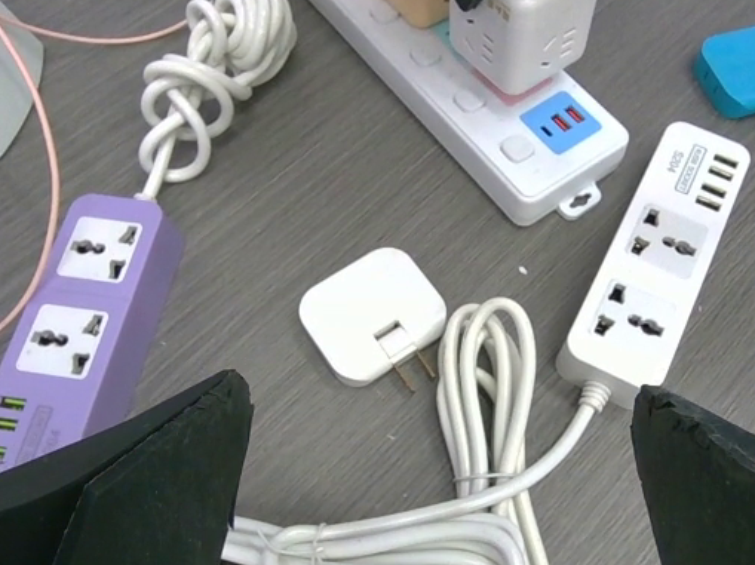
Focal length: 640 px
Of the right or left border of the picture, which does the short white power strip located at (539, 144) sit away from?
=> Left
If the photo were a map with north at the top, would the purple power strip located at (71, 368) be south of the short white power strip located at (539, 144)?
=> Yes
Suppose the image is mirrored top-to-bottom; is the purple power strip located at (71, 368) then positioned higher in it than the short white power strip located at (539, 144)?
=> Yes
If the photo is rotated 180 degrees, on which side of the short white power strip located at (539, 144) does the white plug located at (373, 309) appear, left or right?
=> Right
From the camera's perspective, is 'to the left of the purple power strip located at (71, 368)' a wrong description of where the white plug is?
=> Yes
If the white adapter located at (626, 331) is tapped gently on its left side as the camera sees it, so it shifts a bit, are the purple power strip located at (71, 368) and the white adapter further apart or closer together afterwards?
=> Further apart
